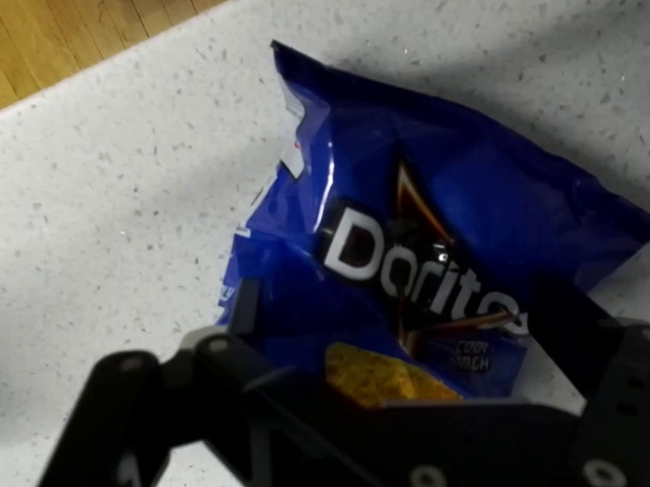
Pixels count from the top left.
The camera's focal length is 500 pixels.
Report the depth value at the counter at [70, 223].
20.5 centimetres.

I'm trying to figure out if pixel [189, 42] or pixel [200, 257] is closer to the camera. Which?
Pixel [189, 42].

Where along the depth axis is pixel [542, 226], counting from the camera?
15.1 centimetres.

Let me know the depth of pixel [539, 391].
21.1 centimetres.

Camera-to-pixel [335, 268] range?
14.2 centimetres.

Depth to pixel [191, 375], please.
11.1 centimetres.

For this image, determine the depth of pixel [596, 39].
16.2 centimetres.

